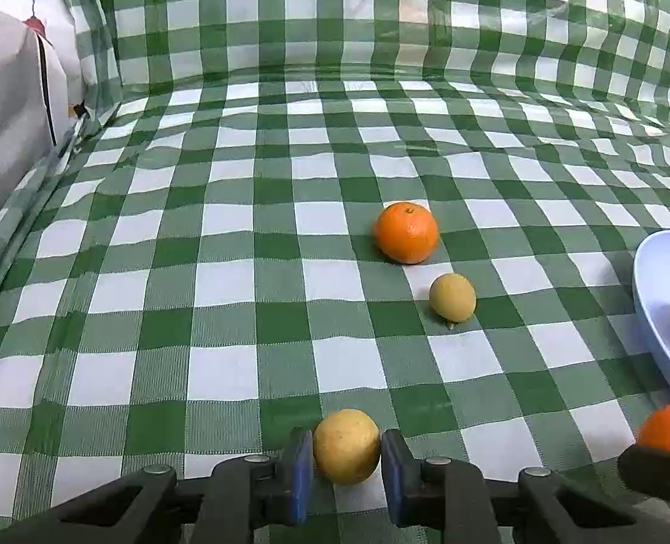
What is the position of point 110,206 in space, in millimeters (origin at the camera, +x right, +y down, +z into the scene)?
(-160, -51, 298)

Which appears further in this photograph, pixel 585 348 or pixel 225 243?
pixel 225 243

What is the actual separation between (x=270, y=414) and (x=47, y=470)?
0.352 feet

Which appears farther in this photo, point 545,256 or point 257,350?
point 545,256

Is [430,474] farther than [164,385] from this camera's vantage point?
No

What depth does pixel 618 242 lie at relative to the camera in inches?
11.87

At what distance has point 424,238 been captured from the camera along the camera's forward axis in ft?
0.876

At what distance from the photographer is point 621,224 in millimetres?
317

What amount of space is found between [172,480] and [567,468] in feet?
0.568

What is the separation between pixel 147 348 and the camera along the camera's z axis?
0.214m

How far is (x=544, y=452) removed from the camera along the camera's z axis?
0.598ft

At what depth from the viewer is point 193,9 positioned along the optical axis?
407mm

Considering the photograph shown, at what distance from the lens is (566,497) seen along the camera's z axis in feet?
0.249

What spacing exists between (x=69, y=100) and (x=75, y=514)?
1.419 ft

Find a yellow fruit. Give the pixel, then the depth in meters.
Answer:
[346, 445], 0.140 meters

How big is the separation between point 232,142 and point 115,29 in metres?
0.214

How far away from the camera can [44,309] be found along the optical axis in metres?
0.226

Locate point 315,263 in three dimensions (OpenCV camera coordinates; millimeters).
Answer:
(-12, -5, 268)
